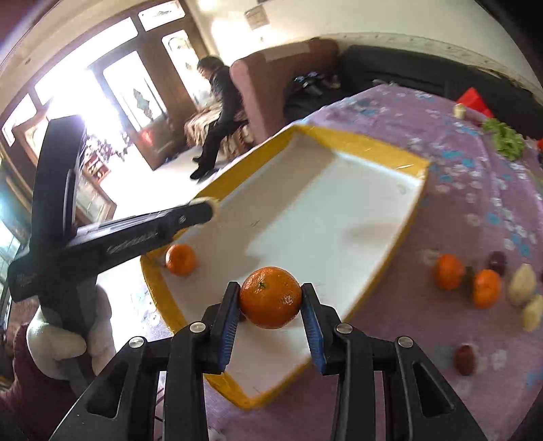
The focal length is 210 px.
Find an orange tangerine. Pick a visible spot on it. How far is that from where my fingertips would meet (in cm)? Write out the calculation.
Where the fingertips would meet: pixel (270, 291), depth ≈ 12.9 cm
Orange tangerine: pixel (270, 297), depth ≈ 10.0 cm
Forward = object depth - fingertip depth = 10.0 - 12.9 = -2.9 cm
Right of the fingertips ≈ 0.0 cm
Down from the fingertips ≈ -0.5 cm
Total distance = √(forward² + right² + down²) = √((-2.9)² + 0.0² + (-0.5)²) = 2.9 cm
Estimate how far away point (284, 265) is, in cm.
20.8
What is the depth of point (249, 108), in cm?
121.6
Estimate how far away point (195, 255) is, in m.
0.23
